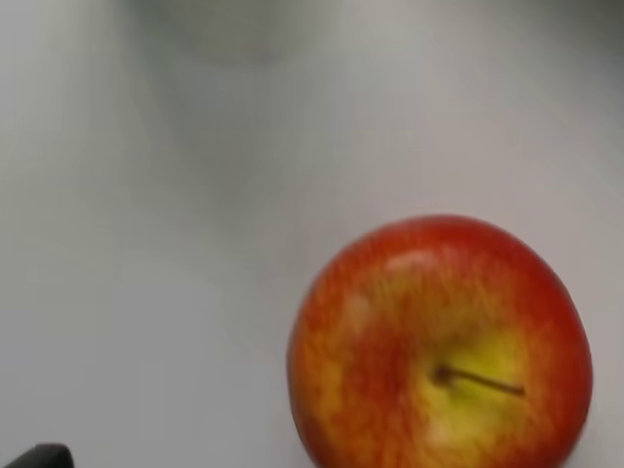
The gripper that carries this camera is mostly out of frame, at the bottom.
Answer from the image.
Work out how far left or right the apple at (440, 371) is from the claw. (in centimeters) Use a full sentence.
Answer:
The off-center distance of the apple at (440, 371) from the gripper centerline is 1.9 centimeters to the right.
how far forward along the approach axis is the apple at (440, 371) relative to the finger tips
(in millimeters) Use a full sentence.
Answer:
Only counting the approach direction, the apple at (440, 371) is forward of the fingertip plane by 53 millimeters.
